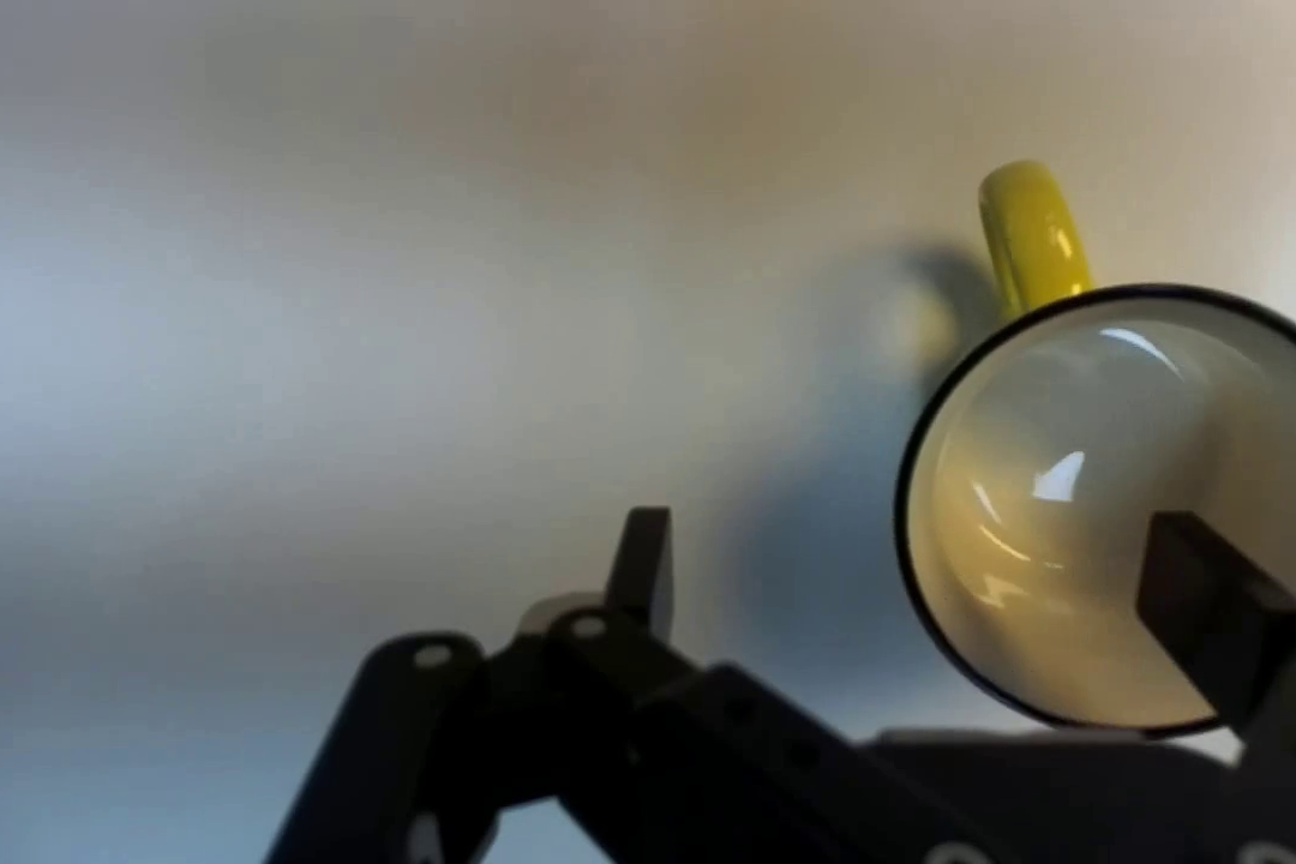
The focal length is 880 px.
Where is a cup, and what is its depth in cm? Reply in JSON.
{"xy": [1151, 400], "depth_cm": 23.6}
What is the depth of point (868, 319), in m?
0.27
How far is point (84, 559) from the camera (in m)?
0.35
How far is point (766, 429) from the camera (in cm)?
28.5
